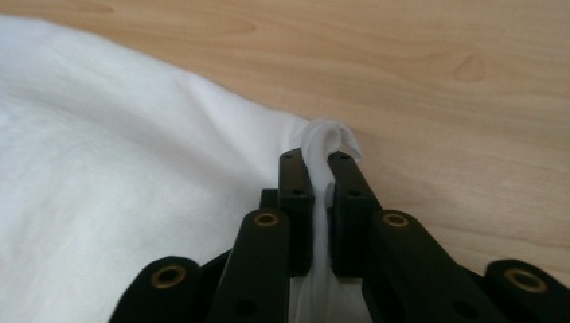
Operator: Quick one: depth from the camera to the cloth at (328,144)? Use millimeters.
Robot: approx. 100 mm
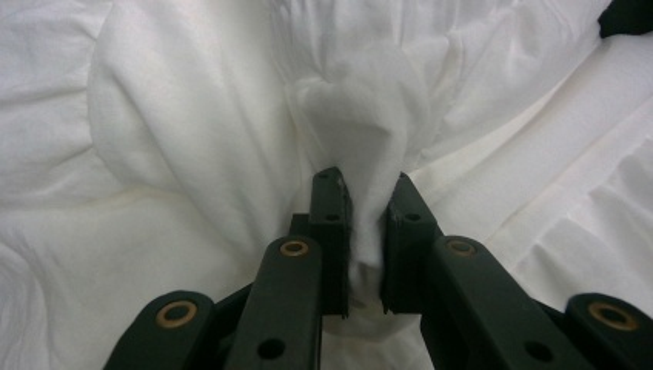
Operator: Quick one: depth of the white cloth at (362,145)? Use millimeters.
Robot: approx. 99 mm
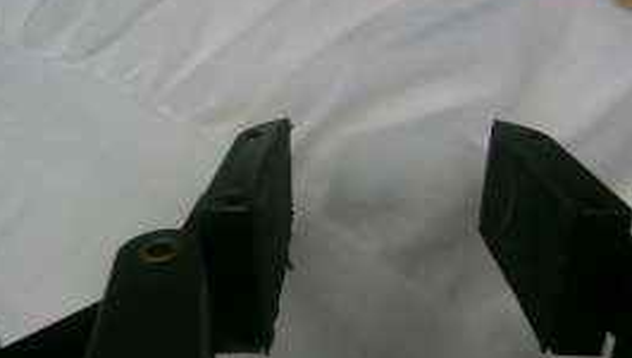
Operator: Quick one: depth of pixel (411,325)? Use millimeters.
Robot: approx. 152 mm
